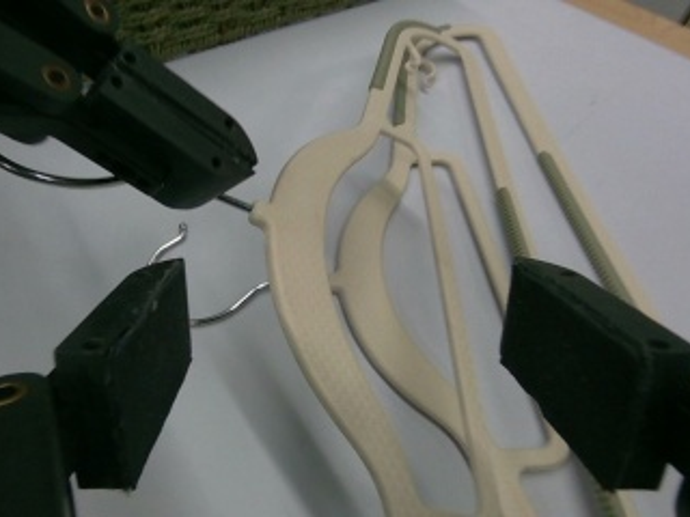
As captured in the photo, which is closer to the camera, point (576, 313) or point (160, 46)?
point (576, 313)

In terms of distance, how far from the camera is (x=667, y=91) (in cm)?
30.5

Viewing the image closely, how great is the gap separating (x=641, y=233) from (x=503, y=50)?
0.159m

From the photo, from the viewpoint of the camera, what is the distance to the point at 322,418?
0.162 meters

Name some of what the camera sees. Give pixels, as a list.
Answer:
- top hanger [313,313]

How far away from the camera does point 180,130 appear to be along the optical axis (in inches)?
4.15

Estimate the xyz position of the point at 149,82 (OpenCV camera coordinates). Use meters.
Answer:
(-0.044, -0.040, 0.103)

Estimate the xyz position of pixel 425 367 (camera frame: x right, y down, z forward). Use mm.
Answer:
(29, 40, 176)

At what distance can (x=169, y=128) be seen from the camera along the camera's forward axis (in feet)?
0.340

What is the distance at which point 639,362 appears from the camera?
0.072 metres

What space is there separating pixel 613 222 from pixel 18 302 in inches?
10.49

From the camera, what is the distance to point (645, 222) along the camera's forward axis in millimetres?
234

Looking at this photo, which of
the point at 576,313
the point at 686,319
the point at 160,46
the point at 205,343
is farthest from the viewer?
the point at 160,46

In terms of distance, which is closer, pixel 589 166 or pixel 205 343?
pixel 205 343

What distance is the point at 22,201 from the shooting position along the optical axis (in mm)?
211

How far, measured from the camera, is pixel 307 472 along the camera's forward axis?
15.1 centimetres

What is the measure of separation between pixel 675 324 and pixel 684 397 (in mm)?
151

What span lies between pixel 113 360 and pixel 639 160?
28.4cm
